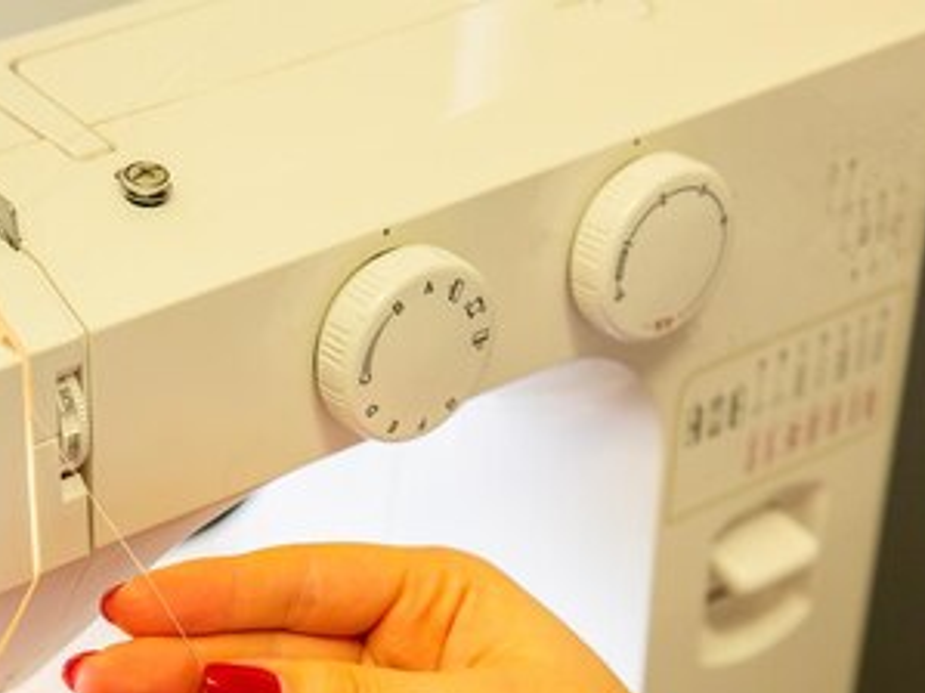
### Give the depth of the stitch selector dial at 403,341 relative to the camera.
Around 78.9 cm.

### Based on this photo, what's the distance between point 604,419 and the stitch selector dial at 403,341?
The distance is about 10.4 cm.

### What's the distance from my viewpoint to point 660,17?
Roughly 84.2 cm.

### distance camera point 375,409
It's about 79.5 cm away.

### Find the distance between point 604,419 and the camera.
Point 604,419 sits about 88.0 cm away.

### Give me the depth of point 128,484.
77.6 cm or so.

